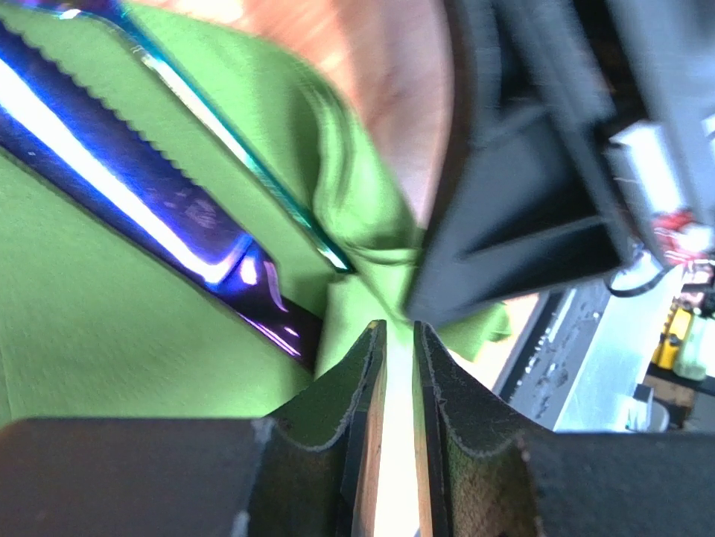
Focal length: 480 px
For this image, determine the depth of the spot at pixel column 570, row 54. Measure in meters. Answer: roughly 0.103 meters
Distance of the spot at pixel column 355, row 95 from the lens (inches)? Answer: roughly 6.1 inches
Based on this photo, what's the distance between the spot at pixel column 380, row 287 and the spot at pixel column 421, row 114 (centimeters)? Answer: roughly 6.7 centimeters
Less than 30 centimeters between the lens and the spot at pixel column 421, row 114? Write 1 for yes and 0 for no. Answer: 1
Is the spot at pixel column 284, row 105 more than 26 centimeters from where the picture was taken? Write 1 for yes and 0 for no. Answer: 0
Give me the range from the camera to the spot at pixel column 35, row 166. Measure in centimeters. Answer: roughly 9.7 centimeters
